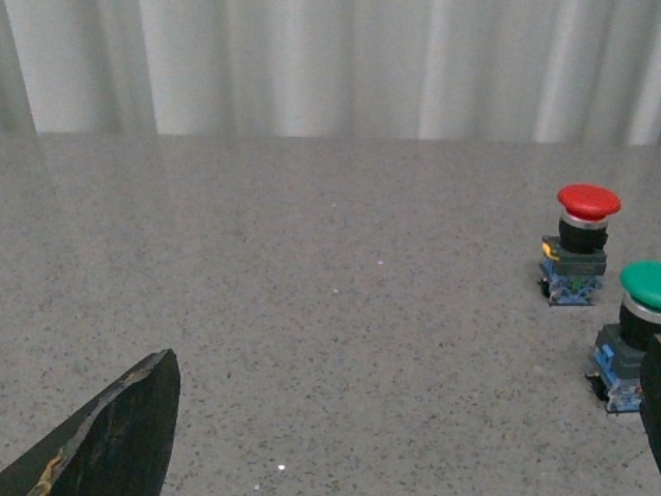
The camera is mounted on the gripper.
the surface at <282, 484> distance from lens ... 26 centimeters
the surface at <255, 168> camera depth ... 60 centimeters
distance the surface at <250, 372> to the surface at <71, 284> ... 17 centimeters
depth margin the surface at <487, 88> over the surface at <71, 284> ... 26 centimeters
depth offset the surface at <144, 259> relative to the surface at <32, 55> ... -21 centimeters
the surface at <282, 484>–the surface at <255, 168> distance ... 40 centimeters
